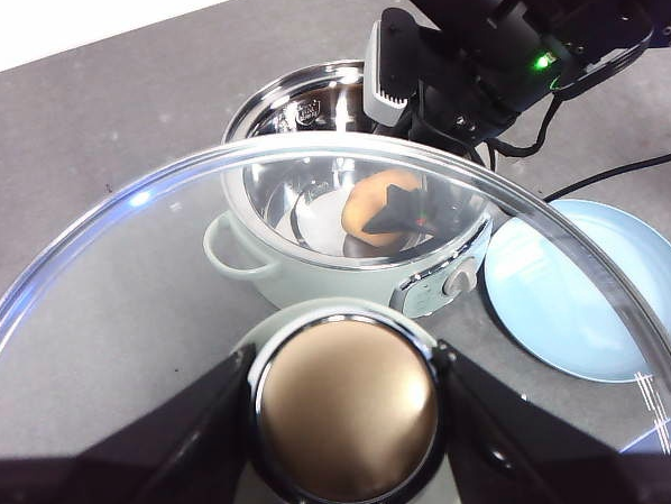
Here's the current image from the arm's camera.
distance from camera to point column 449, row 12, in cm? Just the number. 26
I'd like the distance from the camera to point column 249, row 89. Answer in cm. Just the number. 69
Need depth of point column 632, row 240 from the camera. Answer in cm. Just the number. 53
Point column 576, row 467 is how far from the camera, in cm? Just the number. 6
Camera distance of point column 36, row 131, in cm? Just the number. 67
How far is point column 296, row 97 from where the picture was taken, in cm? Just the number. 50
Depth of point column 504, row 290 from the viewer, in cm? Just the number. 51
